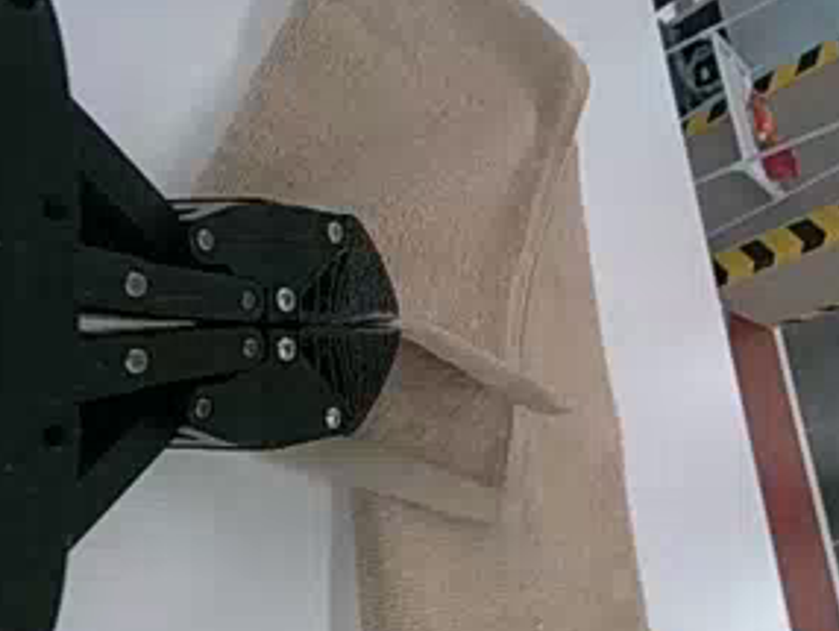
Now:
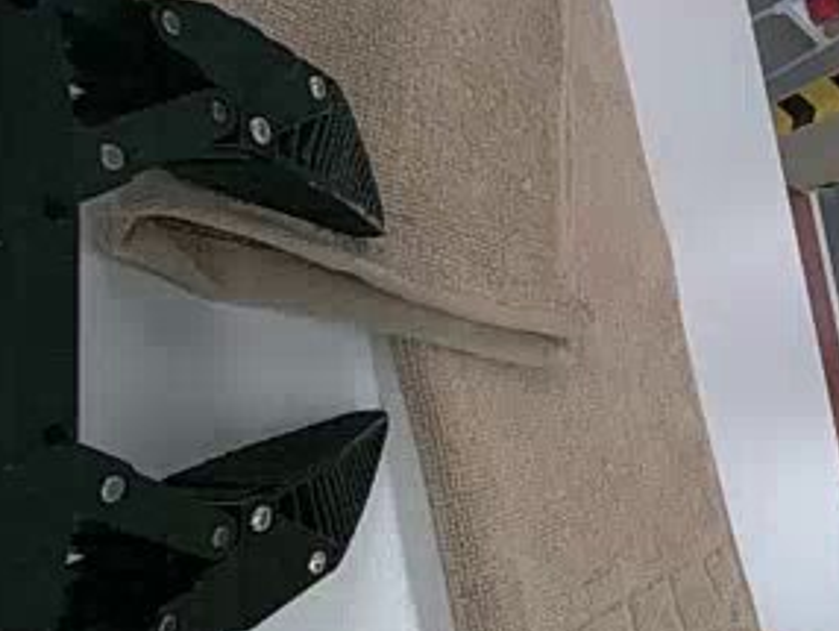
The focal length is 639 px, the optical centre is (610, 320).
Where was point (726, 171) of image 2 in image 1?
[674, 353]
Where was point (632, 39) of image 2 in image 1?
[589, 243]
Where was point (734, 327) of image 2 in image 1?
[681, 503]
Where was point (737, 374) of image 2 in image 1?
[684, 550]
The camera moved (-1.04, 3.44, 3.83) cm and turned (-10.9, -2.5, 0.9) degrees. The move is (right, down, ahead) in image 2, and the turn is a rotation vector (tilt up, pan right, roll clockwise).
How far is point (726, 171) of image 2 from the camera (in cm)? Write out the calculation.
Match in image 1: (674, 353)
Lens distortion: small
Without the rotation = (674, 353) rotated by (10.9, 2.5, -0.9) degrees = (703, 229)
Parallax in y = 229 - 171 = 58 px
Pixels from centre = 229 - 320 = -91 px
Depth = (focal length * move down - pixels from centre * move ahead) / parallax = (639 * 3.44 - (-91) * 3.83) / 58 = (2198.16 - (-348.53)) / 58 = 2546.69 / 58 = 43.9 cm
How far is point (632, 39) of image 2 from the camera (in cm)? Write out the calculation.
Match in image 1: (589, 243)
Lens distortion: small
Without the rotation = (589, 243) rotated by (10.9, 2.5, -0.9) degrees = (614, 115)
Parallax in y = 115 - 39 = 76 px
Pixels from centre = 115 - 320 = -205 px
Depth = (focal length * move down - pixels from centre * move ahead) / parallax = (639 * 3.44 - (-205) * 3.83) / 76 = (2198.16 - (-785.15)) / 76 = 2983.31 / 76 = 39.3 cm
